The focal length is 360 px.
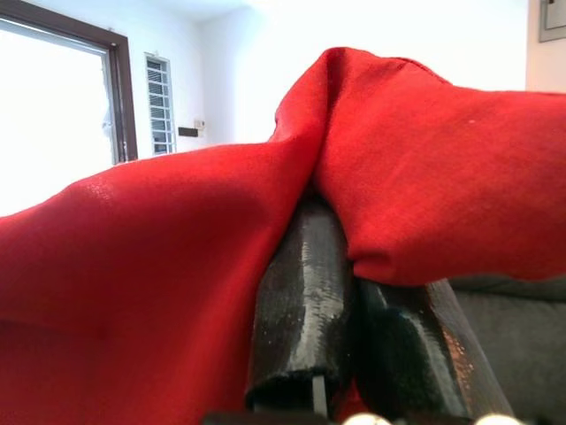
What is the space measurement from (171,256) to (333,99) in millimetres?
51

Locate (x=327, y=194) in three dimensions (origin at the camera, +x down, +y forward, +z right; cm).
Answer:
(-0.2, 7.1, 0.9)

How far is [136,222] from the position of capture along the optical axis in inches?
2.68

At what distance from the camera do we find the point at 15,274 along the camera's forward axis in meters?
0.073

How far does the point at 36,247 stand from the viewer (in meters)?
0.071

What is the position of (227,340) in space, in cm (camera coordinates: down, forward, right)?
(2.5, 6.5, -1.0)

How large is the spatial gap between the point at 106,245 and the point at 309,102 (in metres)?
0.052

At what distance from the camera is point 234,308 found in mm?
65

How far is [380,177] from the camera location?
62 millimetres

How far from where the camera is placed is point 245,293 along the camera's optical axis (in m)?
0.065

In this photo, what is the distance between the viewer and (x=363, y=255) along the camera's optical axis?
5.9cm

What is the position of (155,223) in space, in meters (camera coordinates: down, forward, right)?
(0.003, 0.068, -0.025)

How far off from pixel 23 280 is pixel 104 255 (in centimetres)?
2.0

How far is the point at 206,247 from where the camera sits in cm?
7.0

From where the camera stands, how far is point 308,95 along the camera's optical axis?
0.264ft
